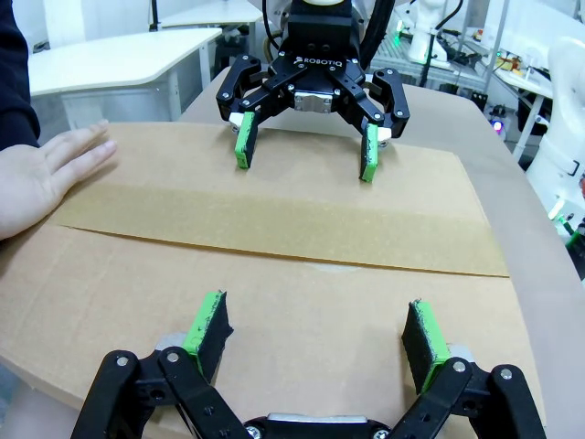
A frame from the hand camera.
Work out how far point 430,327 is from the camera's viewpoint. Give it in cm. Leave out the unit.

11.4

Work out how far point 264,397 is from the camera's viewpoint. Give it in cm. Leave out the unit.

11.9

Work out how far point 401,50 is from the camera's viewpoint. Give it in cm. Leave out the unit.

155.6

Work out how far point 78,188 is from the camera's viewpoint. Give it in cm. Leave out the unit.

22.1

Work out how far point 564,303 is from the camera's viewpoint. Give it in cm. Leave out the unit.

27.9

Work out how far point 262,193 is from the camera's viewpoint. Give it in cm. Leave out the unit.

22.2

